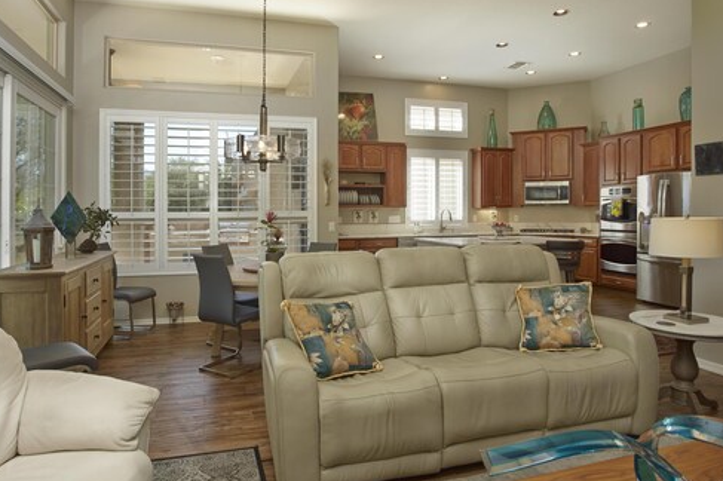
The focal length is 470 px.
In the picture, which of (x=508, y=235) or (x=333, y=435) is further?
(x=508, y=235)

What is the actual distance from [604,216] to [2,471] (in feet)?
25.2

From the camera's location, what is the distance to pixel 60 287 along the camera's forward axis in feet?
10.3

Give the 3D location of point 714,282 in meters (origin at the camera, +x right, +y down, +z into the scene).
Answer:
(2.81, 0.33, 3.82)

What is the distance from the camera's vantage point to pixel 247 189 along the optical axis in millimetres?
5565

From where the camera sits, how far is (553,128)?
820cm

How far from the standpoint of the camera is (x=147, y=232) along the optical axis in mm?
5286

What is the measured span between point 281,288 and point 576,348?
69.8 inches

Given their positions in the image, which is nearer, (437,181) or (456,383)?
(456,383)

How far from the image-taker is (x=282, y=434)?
2070mm

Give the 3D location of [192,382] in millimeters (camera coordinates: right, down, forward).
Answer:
(-1292, 1074, 3593)

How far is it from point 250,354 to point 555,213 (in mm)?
6441

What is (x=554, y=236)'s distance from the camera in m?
8.03

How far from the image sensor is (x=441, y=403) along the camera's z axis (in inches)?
89.8

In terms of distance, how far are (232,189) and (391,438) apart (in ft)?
13.2

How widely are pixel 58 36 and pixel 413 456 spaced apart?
16.8ft

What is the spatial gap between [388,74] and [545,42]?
2.60 m

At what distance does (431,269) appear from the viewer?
3.02m

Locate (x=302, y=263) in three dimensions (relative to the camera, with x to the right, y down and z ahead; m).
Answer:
(-0.35, 0.13, 2.76)

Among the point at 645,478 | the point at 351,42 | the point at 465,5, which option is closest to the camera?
the point at 645,478

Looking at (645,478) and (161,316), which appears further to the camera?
(161,316)

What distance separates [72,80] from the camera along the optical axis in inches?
191

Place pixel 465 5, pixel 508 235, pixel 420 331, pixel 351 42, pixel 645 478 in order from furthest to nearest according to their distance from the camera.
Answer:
pixel 508 235
pixel 351 42
pixel 465 5
pixel 420 331
pixel 645 478
